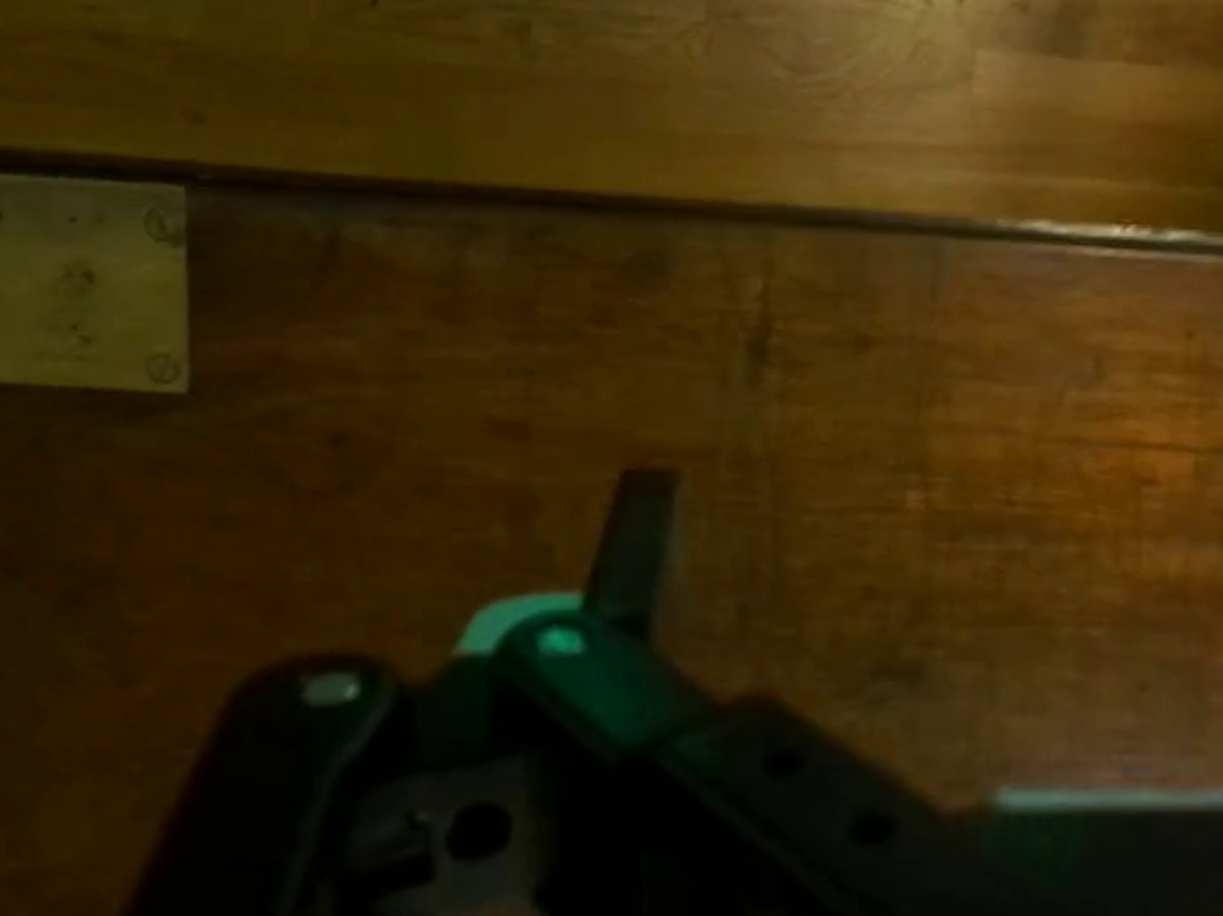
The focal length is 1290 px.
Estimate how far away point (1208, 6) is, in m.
1.238
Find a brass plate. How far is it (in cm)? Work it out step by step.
Location: (48, 282)
Endpoints: (40, 386), (51, 178)
Size in pixels = sqrt((51 - 40)**2 + (386 - 178)**2) = 208 px
Real size ~ 6.5 cm
Depth = focal length * real size / size in pixels = 1290 * 6.5 / 208 = 40.3 cm
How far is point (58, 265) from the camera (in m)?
0.395
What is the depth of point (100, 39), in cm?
109.3
